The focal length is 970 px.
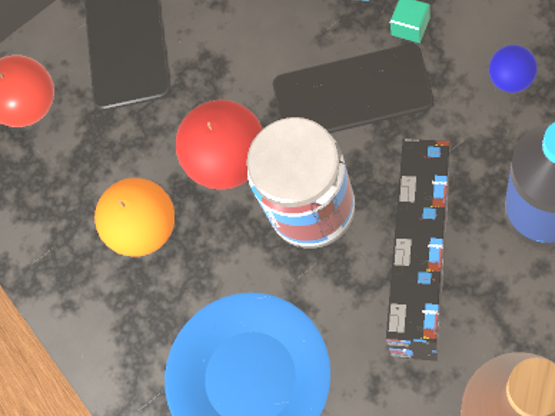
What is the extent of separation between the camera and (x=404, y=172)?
77.9 centimetres

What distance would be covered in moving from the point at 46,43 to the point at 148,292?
0.285 m

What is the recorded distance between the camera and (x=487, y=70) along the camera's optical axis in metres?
0.886

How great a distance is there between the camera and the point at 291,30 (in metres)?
0.933

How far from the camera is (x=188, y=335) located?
83.7 centimetres

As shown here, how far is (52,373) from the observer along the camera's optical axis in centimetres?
170.0

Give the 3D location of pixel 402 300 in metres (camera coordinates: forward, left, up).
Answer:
(0.746, -0.097, -0.072)

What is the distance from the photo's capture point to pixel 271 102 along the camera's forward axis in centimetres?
91.2

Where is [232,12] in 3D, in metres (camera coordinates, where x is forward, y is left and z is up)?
(0.950, 0.044, 0.193)

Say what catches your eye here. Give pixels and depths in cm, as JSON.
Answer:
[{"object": "jar", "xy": [301, 182], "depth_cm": 74.7}, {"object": "phone", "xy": [126, 35], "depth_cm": 95.2}, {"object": "ball", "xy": [512, 69], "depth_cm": 83.8}]

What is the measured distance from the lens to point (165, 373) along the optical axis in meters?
0.827

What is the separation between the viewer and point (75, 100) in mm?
948
